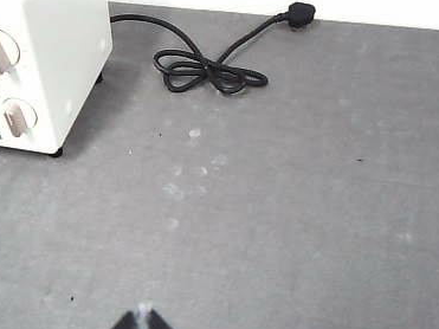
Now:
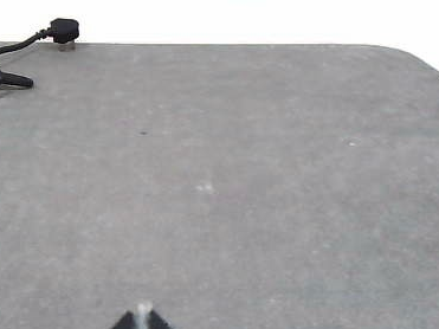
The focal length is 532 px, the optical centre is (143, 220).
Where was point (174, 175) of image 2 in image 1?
[380, 217]
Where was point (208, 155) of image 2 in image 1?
[414, 197]
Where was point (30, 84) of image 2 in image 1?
[265, 82]
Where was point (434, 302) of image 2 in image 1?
out of view
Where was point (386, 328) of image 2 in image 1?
out of view
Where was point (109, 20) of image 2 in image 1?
[344, 1]
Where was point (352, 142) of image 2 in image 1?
out of view
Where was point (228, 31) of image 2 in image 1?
out of view
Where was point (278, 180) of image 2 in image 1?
out of view
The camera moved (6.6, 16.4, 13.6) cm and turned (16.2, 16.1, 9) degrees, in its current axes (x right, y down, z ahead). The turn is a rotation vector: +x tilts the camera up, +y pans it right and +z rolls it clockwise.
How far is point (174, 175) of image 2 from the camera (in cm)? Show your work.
In image 1: (380, 217)
Lens distortion: small
Without the rotation = (380, 217) rotated by (-16.2, -16.1, -9) degrees = (229, 341)
Disparity in y = 341 - 175 = 166 px
Pixels from centre = 341 - 220 = 121 px
Depth = (focal length * move down - pixels from centre * move ahead) / disparity = (532 * 16.4 - 121 * 13.6) / 166 = (8724.8 - 1645.6) / 166 = 7079.2 / 166 = 42.6 cm
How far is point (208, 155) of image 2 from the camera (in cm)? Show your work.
In image 1: (414, 197)
Lens distortion: small
Without the rotation = (414, 197) rotated by (-16.2, -16.1, -9) degrees = (253, 317)
Disparity in y = 317 - 155 = 162 px
Pixels from centre = 317 - 220 = 97 px
Depth = (focal length * move down - pixels from centre * move ahead) / disparity = (532 * 16.4 - 97 * 13.6) / 162 = (8724.8 - 1319.2) / 162 = 7405.6 / 162 = 45.7 cm
